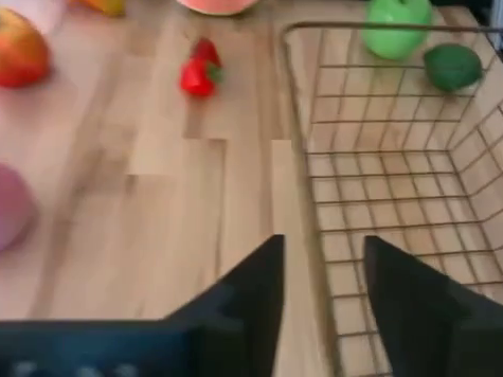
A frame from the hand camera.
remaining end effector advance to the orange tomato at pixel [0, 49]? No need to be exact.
Roughly 0.25 m ahead of the tips.

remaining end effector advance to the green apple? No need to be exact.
Roughly 0.34 m ahead of the tips.

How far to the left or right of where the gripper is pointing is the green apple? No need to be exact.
Estimate: 0.11 m to the right.

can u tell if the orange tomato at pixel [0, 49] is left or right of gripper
Left, that's it.

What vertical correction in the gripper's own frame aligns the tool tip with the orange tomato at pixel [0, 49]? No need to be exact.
Go 0.07 m up.

